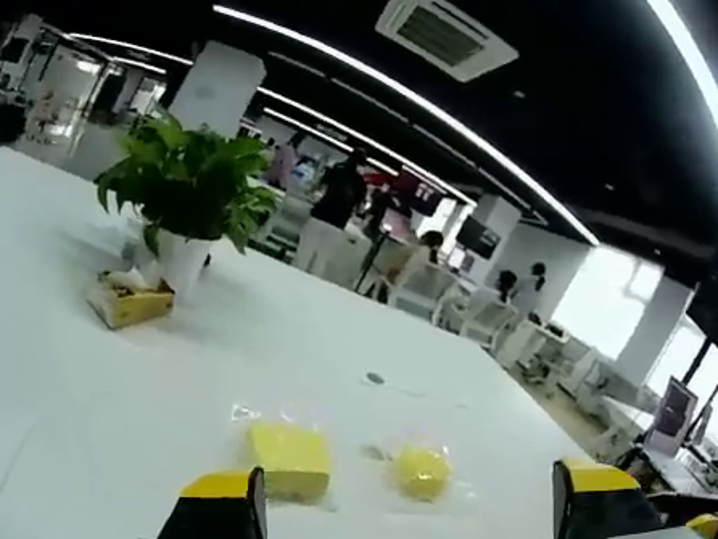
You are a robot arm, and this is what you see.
From the viewpoint of this photo, point column 654, row 118 is 1.60 m away.
The distance between the camera and point column 649, row 127 comes out to 1.74 m.
As far as I can tell, point column 387, row 451 is 0.47 m from the camera.
Relative to the camera, point column 644, row 71 sits at a depth of 1.29 m.
In this image, the depth of point column 385, row 132 is roughly 6.19 m.
The distance of point column 193, row 380 from point column 387, row 451 is about 0.31 m.
Measured from the camera, point column 193, row 380 is 0.42 m away.
